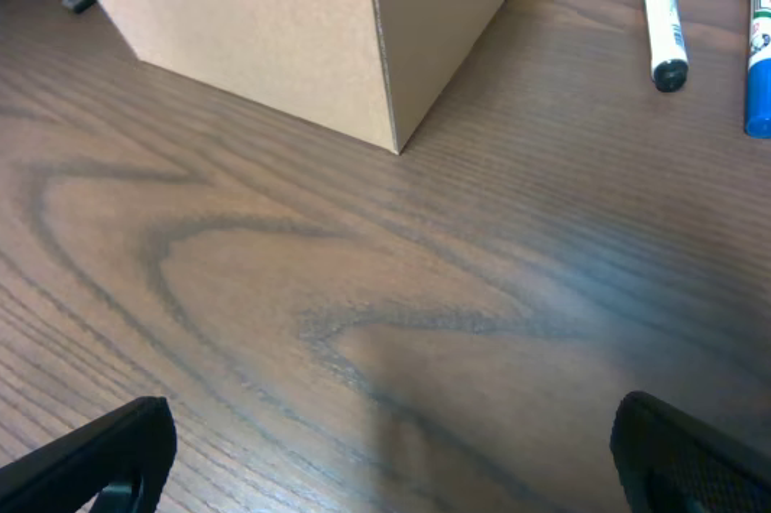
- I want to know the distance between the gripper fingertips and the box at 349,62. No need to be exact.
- approx. 16 cm
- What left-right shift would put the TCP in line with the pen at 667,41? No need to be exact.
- right: 14 cm
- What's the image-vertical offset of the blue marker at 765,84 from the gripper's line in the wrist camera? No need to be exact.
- up: 5 cm
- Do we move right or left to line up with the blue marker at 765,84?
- right
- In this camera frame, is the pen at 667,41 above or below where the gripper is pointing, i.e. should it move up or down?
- up
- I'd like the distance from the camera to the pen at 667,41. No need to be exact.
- approx. 23 cm
